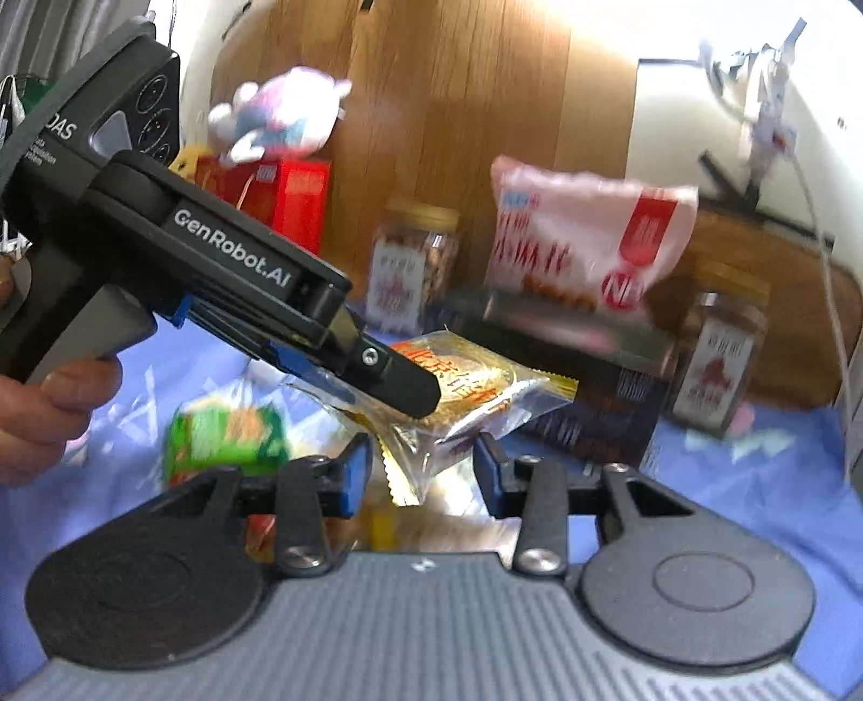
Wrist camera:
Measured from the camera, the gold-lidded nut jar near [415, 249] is 17.4 inches away.
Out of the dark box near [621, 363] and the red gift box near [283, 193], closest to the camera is the dark box.
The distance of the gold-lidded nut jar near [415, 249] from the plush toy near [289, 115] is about 9.6 inches.
